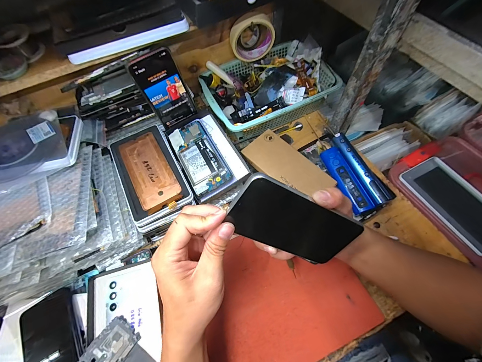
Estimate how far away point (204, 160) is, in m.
0.392
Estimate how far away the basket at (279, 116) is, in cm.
48.7
